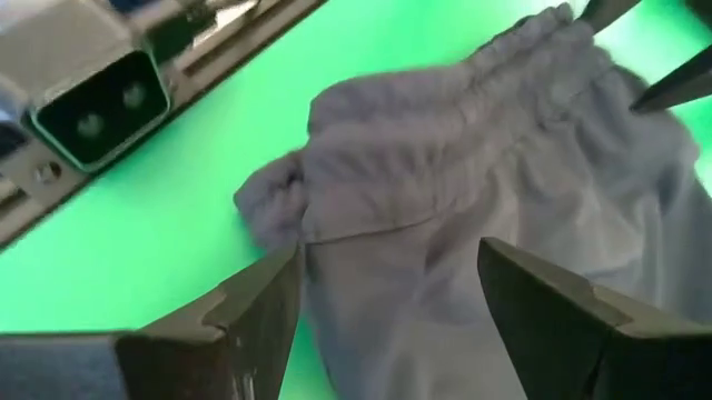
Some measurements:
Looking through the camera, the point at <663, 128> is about 18.8 centimeters away.
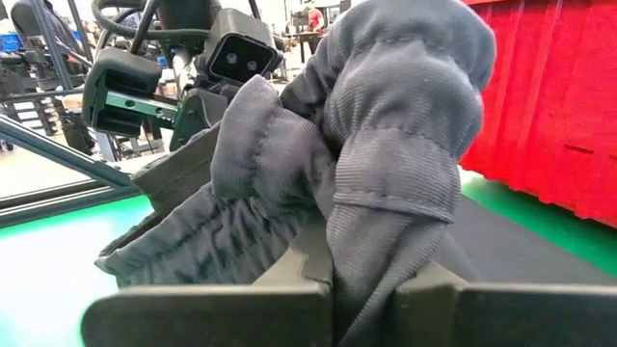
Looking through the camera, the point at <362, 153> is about 7.7 centimeters away.
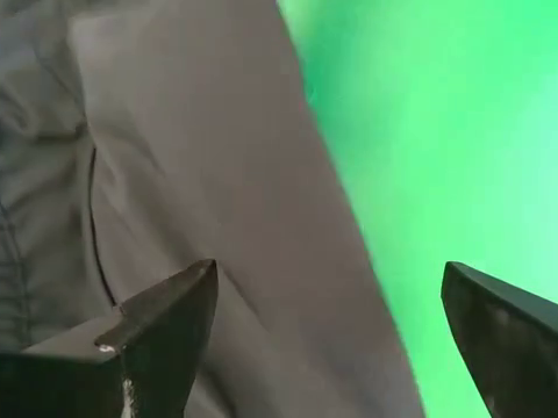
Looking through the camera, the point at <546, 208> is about 18.5 centimeters away.
